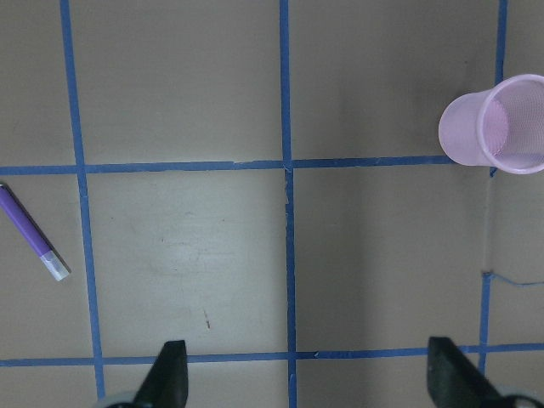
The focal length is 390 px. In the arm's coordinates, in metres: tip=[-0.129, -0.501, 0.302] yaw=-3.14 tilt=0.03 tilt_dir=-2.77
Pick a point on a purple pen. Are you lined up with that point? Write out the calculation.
Purple pen: pixel (18, 216)
Going straight down, the gripper lands at: (280, 226)
Offset right in the image ≈ -0.304 m
Offset up in the image ≈ 0.021 m
Image right, in the arm's axes = (cos(yaw), sin(yaw)) = (cos(-3.14), sin(-3.14)) = (-1.000, -0.002)
Image up, in the arm's axes = (-sin(yaw), cos(yaw)) = (0.002, -1.000)
Move = offset right × image right + offset up × image up = -0.304 × (-1.000, -0.002) + 0.021 × (0.002, -1.000) = (0.304, -0.020) m
New position = tip + move = (-0.129, -0.501) + (0.304, -0.020) = (0.175, -0.521) m
Distance to move = √(0.304² + (-0.020)²) = 0.305 m
Lined up (within 0.02 m)? 0.305 ≥ 0.02, so no
